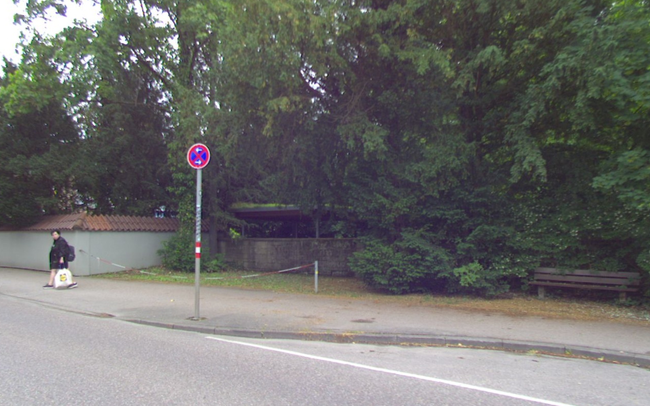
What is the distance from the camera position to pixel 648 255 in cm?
1128

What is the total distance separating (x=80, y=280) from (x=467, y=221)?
11015mm

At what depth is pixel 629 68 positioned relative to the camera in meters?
9.18

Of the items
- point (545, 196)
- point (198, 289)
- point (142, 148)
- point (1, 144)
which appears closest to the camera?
point (198, 289)

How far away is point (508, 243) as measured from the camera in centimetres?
1369

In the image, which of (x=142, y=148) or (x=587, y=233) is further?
(x=142, y=148)

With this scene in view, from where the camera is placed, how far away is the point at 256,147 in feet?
47.8

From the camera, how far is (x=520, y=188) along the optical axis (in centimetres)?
1400

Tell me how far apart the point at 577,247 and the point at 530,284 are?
5.94 ft

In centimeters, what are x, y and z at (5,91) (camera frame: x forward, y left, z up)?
(1561, 1017, 347)

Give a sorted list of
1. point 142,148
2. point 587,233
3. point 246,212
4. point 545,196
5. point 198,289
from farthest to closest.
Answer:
1. point 142,148
2. point 246,212
3. point 545,196
4. point 198,289
5. point 587,233

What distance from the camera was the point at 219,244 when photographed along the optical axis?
68.4 ft

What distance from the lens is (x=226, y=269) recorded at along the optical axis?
19.0 m

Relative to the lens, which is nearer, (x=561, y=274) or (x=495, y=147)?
(x=561, y=274)

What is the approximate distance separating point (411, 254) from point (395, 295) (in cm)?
121

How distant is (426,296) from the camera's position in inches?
448

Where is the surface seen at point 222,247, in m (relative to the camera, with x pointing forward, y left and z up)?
(20.74, 4.24, -1.77)

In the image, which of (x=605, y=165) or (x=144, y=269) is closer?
(x=605, y=165)

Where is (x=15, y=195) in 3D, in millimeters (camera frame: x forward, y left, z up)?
(17165, 10852, 257)

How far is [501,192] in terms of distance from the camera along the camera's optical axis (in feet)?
40.0

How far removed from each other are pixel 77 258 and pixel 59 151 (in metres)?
5.36

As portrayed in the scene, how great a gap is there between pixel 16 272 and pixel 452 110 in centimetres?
1527

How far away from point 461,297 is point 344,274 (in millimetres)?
6111
